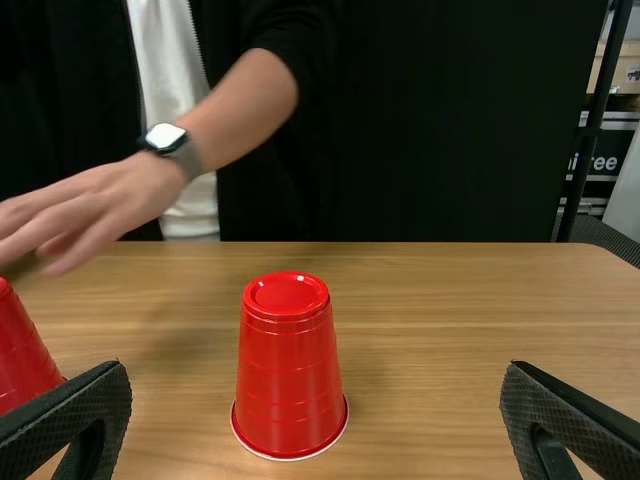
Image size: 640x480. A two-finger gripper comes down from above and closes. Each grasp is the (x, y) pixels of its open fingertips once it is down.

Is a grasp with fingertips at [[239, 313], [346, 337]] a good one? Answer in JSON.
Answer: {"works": true}

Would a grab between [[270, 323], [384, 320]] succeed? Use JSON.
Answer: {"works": false, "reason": "finger_hits_object"}

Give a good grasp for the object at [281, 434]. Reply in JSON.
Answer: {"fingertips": [[225, 339], [349, 333]]}

